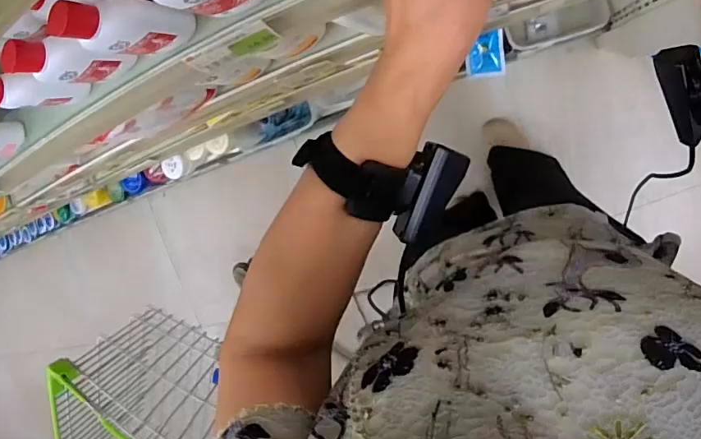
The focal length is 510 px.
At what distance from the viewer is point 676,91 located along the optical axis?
28.6 cm

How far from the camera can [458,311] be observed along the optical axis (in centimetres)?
27.8

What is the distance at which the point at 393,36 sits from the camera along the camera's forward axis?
0.274 m

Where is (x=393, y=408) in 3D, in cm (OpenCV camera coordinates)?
(1.7, 9.0, 22.9)

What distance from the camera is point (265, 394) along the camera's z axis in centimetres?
30.6

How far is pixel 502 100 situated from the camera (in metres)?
1.198

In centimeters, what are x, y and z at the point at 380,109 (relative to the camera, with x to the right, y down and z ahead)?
(1.7, -6.1, 28.0)

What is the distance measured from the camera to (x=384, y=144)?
285 millimetres

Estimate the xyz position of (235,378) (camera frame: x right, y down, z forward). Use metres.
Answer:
(-0.076, 0.100, 0.304)

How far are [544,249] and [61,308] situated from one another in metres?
2.178

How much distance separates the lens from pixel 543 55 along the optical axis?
111.3 centimetres

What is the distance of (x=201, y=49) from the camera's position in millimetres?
381

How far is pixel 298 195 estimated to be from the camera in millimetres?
308
